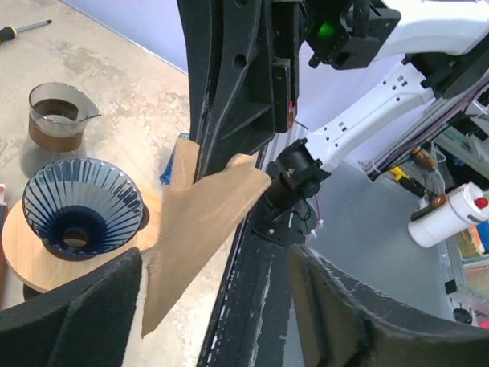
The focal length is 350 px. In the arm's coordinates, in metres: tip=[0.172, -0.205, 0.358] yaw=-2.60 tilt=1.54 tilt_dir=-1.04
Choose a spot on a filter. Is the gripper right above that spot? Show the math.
Filter: at (83, 203)
Spot straight below the gripper: below the picture
Offset right in the picture ≈ -0.072 m
Offset up in the picture ≈ 0.129 m
Picture right, in the arm's axes = (cos(yaw), sin(yaw)) = (cos(-2.60), sin(-2.60)) = (-0.857, -0.516)
Picture up, in the arm's axes = (-sin(yaw), cos(yaw)) = (0.516, -0.857)
Move = offset right * picture right + offset up * picture up = -0.072 * (-0.857, -0.516) + 0.129 * (0.516, -0.857) = (0.128, -0.073) m
Goal = tip + move = (0.172, -0.205) + (0.128, -0.073) = (0.300, -0.278) m
Length of the move = sqrt(0.128^2 + (-0.073)^2) = 0.147 m
Lined up (within 0.02 m)? 0.147 >= 0.02, so no
